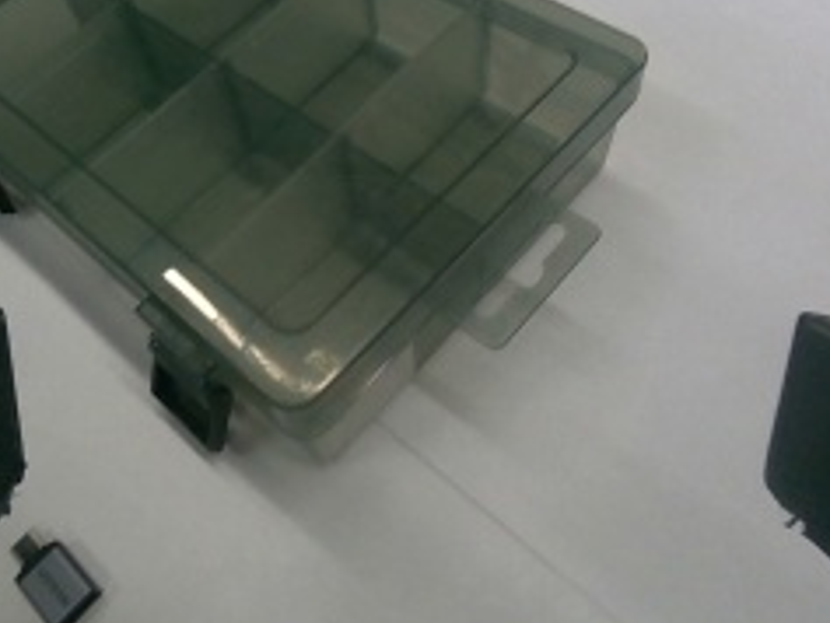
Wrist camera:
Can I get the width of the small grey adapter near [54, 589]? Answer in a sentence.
The estimated width of the small grey adapter near [54, 589] is 1.5 centimeters.

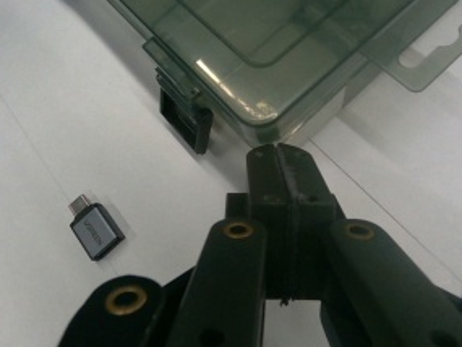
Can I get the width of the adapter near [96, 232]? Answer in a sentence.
The estimated width of the adapter near [96, 232] is 1.5 centimeters.

